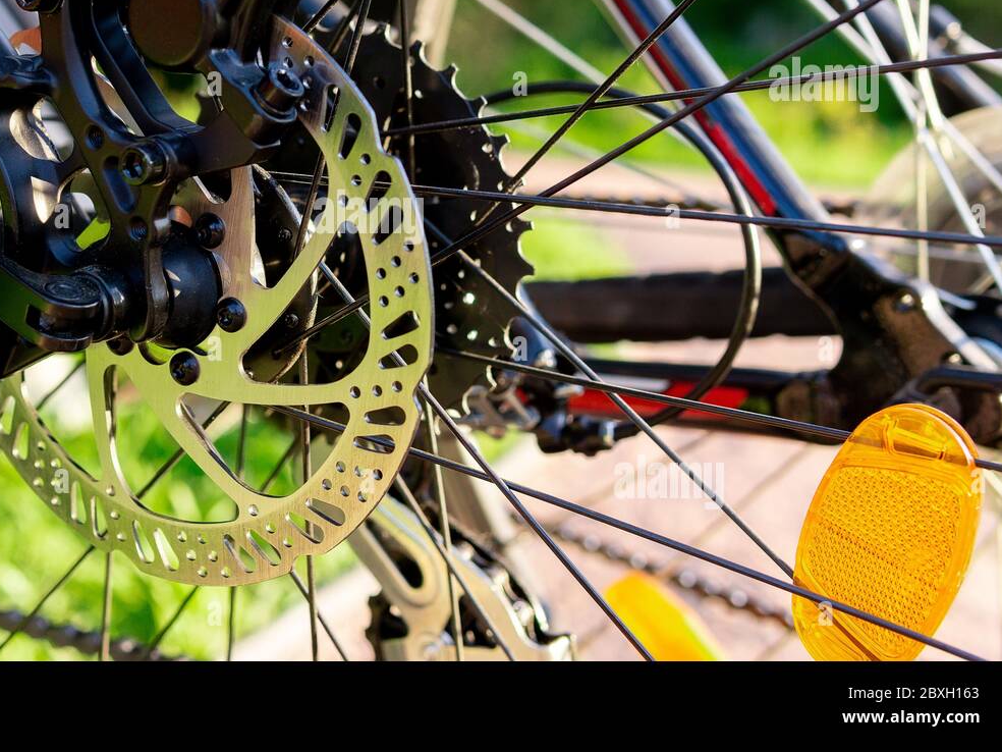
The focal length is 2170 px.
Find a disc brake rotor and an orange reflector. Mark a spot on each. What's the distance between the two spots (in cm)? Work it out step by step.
Disc brake rotor: at (236, 358), depth ≈ 61.8 cm
Orange reflector: at (888, 534), depth ≈ 59.0 cm
Offset in the image plane ≈ 18.5 cm
Depth offset = 61.8 - 59.0 = 2.8 cm
Straight-line distance = √(offset in the image plane² + depth offset²) = √(18.5² + 2.8²) = 18.7 cm
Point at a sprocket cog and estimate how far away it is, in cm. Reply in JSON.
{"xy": [449, 213], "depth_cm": 71.2}
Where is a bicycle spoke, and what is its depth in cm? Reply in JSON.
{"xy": [660, 540], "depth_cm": 60.2}
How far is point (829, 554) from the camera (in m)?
0.604
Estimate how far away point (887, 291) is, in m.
0.754
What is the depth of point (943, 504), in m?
0.577
